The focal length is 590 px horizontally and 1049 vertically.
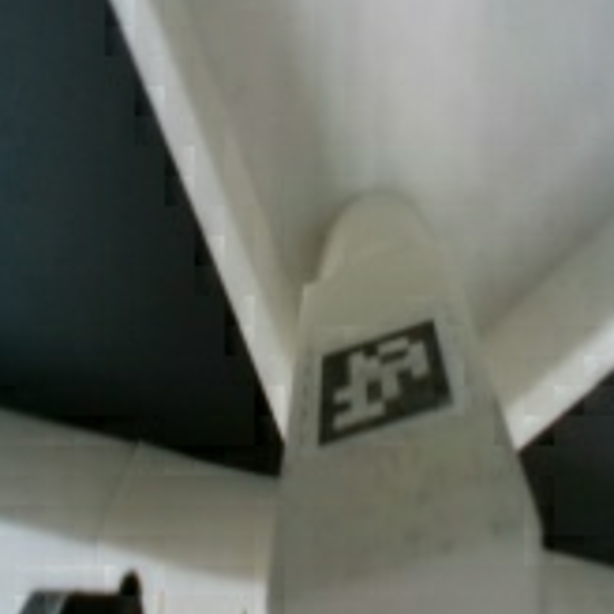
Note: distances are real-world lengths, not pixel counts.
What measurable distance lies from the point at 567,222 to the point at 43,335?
13.7 centimetres

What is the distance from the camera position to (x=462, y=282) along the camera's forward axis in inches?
5.84

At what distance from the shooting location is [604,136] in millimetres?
140

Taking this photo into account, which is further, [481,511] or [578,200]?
[578,200]

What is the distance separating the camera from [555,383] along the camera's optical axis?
14.9 cm

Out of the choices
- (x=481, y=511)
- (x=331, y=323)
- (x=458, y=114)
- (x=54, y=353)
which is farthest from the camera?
(x=54, y=353)

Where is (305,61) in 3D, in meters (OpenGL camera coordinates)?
(0.000, 0.033, -0.141)

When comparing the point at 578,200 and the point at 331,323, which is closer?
the point at 331,323

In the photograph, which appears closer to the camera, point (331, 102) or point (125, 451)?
point (331, 102)

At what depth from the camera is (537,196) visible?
143 millimetres

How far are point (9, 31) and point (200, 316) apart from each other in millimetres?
58

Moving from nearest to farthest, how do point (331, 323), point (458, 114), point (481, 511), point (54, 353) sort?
1. point (481, 511)
2. point (331, 323)
3. point (458, 114)
4. point (54, 353)

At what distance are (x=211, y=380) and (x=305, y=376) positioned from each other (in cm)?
6.9

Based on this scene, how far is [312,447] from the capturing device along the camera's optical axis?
8.4 cm

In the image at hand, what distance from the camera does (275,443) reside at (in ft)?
0.542

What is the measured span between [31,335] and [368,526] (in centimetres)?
12.3

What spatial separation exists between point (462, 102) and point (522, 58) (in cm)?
1.5

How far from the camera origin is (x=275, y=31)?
5.50 inches

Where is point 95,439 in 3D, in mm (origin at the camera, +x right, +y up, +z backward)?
(-58, -20, -166)

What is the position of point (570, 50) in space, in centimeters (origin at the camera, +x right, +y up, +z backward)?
(6.2, 3.4, -13.7)

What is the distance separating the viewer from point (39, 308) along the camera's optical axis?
16.1cm

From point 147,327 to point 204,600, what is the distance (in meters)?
0.043

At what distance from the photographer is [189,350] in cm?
16.1
